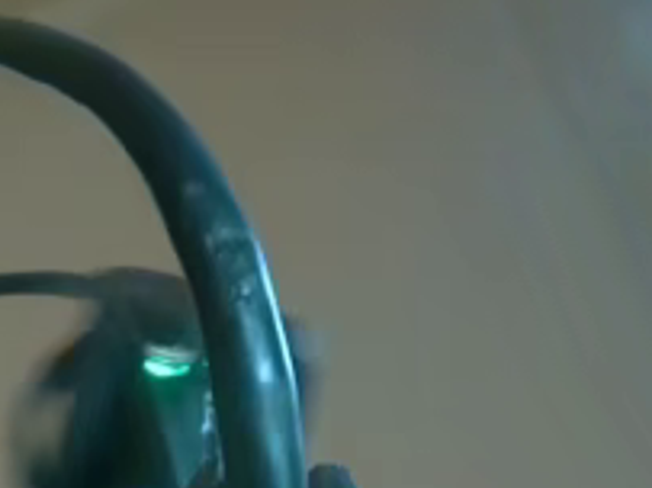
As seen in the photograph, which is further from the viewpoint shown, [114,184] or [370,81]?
[114,184]

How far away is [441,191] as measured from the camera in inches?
32.59

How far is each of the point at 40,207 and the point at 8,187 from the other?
0.035 meters

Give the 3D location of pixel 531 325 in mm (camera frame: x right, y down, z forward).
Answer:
(157, 61, 817)

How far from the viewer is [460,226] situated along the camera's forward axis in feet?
2.705

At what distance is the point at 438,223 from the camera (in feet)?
2.708

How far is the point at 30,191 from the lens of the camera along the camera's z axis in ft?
3.101

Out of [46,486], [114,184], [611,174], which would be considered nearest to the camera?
[46,486]

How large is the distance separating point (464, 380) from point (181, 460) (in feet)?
1.791

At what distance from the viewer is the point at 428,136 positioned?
0.832 m

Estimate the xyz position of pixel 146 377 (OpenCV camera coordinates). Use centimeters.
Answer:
(-4.9, 3.6, 28.5)

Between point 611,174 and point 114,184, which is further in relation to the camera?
point 114,184

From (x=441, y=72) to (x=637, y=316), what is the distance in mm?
242

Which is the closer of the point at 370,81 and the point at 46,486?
the point at 46,486

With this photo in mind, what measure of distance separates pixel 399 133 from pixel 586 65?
0.518 ft

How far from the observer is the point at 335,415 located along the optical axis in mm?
817

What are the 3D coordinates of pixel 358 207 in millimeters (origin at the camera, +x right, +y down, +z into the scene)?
(25, -30, 829)

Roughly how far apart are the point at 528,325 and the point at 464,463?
0.115 meters

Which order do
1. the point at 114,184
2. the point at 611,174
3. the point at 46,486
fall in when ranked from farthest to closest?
the point at 114,184
the point at 611,174
the point at 46,486

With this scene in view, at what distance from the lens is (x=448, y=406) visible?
81.3cm

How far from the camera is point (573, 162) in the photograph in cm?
82.6

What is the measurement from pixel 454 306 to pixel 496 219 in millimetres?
75

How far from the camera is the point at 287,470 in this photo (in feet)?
0.259
